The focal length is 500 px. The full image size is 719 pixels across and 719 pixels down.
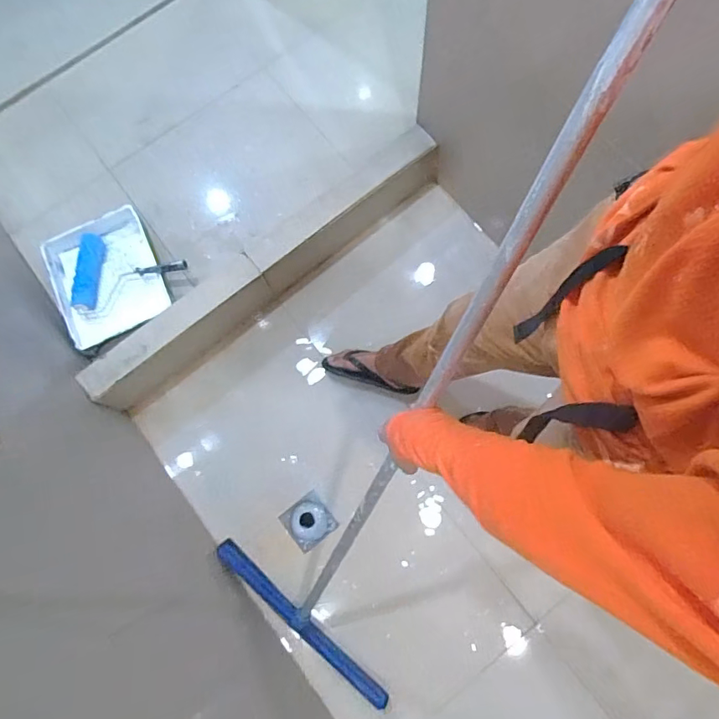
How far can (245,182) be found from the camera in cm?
151.4

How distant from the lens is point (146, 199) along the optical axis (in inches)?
58.71

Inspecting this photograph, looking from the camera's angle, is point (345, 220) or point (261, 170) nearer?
point (345, 220)

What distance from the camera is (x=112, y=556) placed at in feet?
3.787

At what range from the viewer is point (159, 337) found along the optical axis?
4.108 feet

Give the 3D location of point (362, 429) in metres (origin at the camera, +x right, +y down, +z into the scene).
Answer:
(0.008, 0.187, 1.344)

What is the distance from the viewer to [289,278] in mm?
1381

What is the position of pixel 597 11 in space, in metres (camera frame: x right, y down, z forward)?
(0.583, -0.855, 1.238)

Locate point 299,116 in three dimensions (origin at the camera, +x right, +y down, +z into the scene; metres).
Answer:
(-0.183, -0.743, 1.539)

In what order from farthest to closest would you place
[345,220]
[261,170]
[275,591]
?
1. [261,170]
2. [345,220]
3. [275,591]

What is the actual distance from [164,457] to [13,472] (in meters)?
0.324

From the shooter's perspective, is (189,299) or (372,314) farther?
(372,314)

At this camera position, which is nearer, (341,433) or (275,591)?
(275,591)

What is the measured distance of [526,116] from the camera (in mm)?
1341

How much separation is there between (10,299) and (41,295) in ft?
0.268

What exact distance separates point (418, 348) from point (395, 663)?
0.772m

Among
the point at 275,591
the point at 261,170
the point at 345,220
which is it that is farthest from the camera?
the point at 261,170

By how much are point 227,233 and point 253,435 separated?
0.598 m

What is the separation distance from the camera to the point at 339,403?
1368 millimetres

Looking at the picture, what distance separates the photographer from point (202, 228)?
148.4 centimetres

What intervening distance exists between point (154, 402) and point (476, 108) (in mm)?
1183

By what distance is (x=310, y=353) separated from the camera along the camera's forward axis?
141.0 cm

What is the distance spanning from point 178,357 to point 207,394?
0.125 metres
